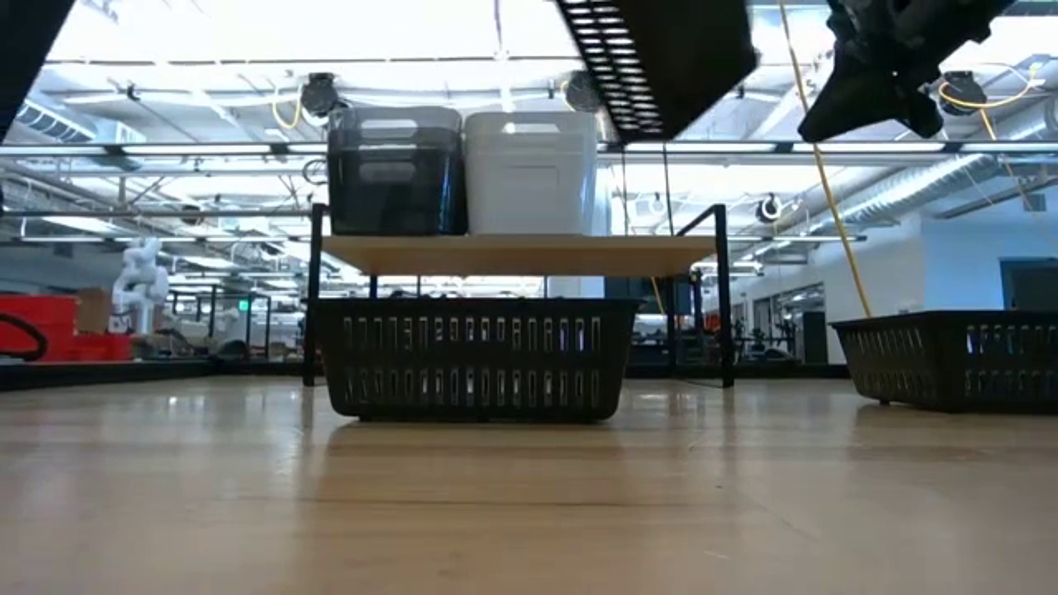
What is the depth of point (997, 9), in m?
0.429
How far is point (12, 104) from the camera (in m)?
0.393
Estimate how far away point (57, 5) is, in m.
0.396
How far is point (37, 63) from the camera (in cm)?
39.8
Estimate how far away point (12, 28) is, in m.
0.375
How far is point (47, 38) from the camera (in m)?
0.398
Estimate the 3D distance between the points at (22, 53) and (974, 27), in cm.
72.4
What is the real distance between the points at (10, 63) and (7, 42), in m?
0.014
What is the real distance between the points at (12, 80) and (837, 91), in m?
0.647
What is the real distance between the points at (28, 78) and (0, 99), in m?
0.025
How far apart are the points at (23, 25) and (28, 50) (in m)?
0.017
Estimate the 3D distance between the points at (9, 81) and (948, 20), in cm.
70.9
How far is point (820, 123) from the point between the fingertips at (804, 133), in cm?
1.8
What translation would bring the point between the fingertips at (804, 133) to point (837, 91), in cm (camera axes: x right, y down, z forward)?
1.4, -2.7, -3.0
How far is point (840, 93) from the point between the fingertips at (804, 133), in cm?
4.4
